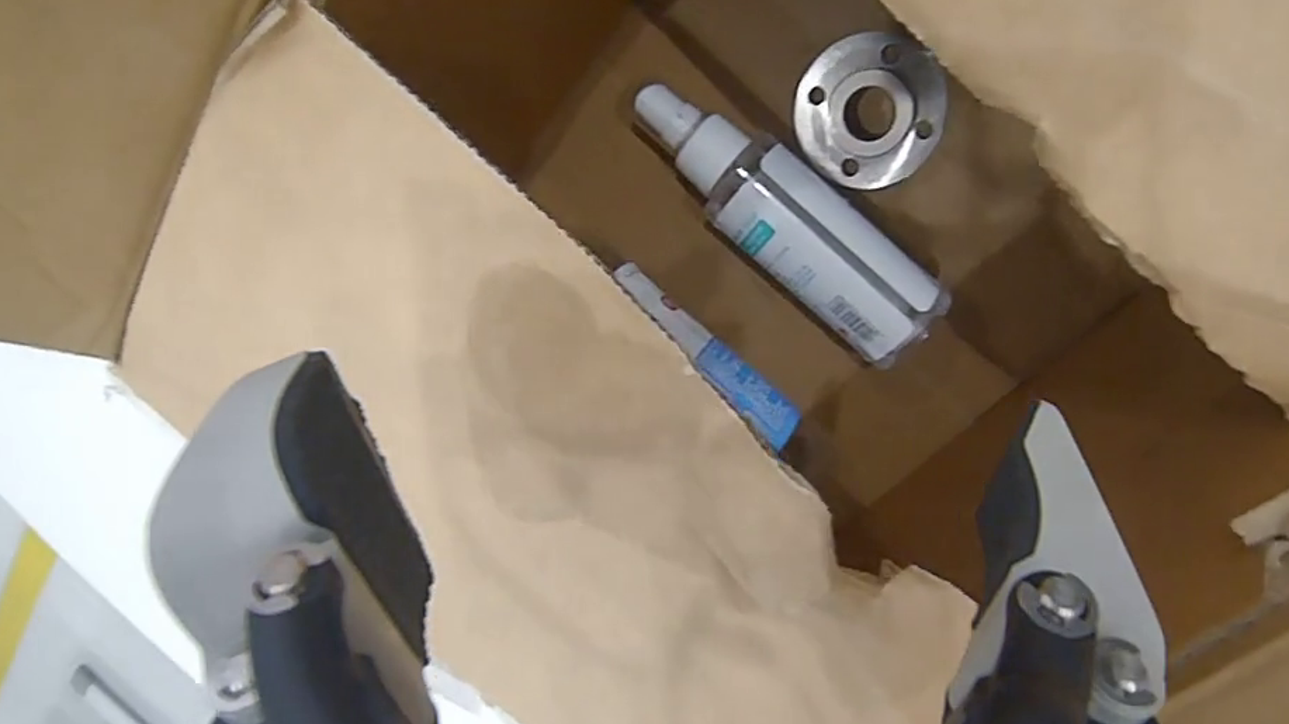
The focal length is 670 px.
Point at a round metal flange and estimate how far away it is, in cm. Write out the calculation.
Pixel: (872, 103)
Edges: (870, 33), (870, 189)
Size in pixels = 189 - 33 = 156 px
True size: about 5.7 cm
Depth = focal length * true size / size in pixels = 670 * 5.7 / 156 = 24.5 cm
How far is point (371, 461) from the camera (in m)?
0.111
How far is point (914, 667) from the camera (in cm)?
14.8
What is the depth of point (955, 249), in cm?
26.5
